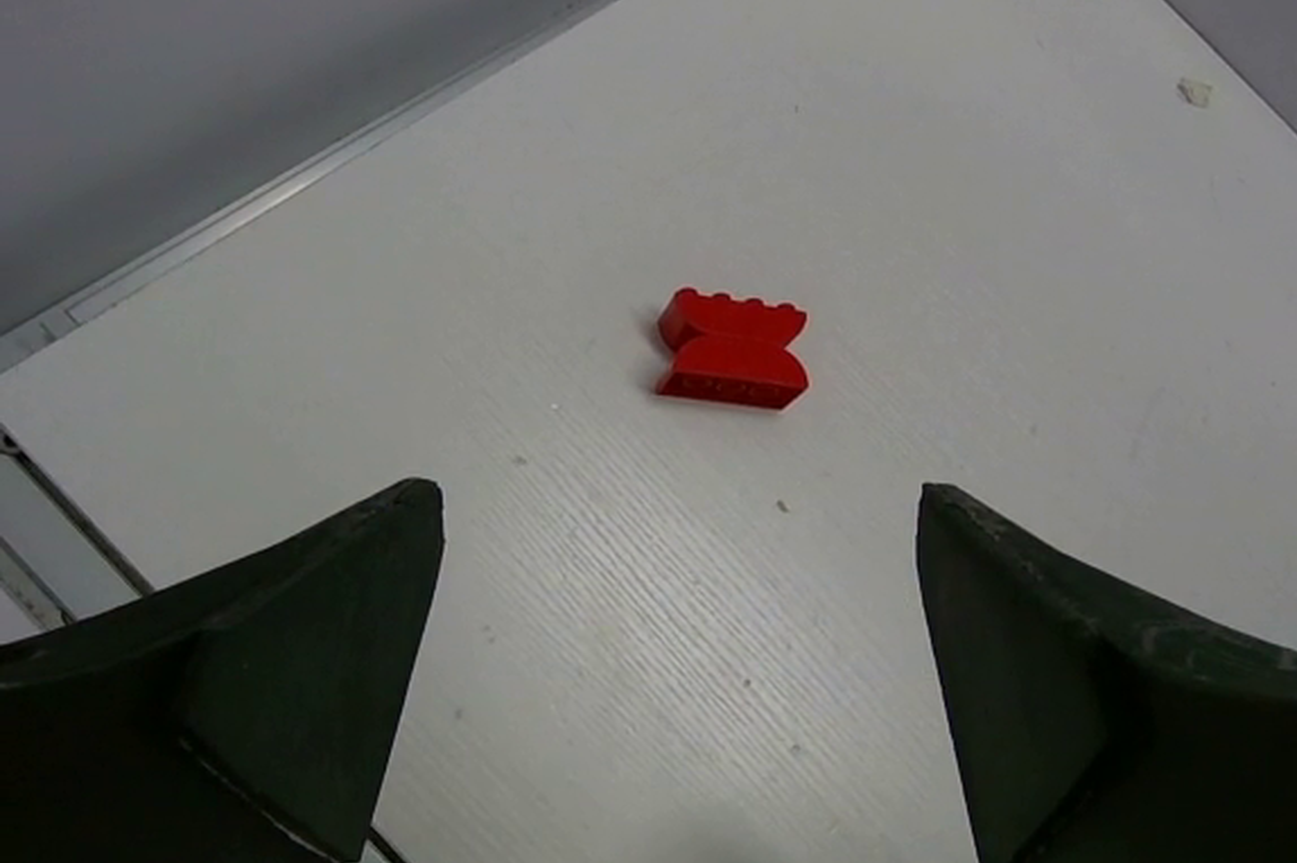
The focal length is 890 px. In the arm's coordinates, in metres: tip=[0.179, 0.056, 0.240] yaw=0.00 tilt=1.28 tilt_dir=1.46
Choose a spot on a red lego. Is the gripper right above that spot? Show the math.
Red lego: pixel (730, 358)
Where the gripper would land: (494, 640)
Offset right in the picture ≈ 0.086 m
Offset up in the picture ≈ 0.121 m
Picture right, in the arm's axes = (cos(yaw), sin(yaw)) = (cos(0.00), sin(0.00)) = (1.000, 0.000)
Picture up, in the arm's axes = (-sin(yaw), cos(yaw)) = (0.000, 1.000)
Move = offset right × picture right + offset up × picture up = 0.086 × (1.000, 0.000) + 0.121 × (0.000, 1.000) = (0.086, 0.121) m
New position = tip + move = (0.179, 0.056) + (0.086, 0.121) = (0.265, 0.177) m
Distance to move = √(0.086² + 0.121²) = 0.148 m
Lined up (within 0.02 m)? 0.148 ≥ 0.02, so no
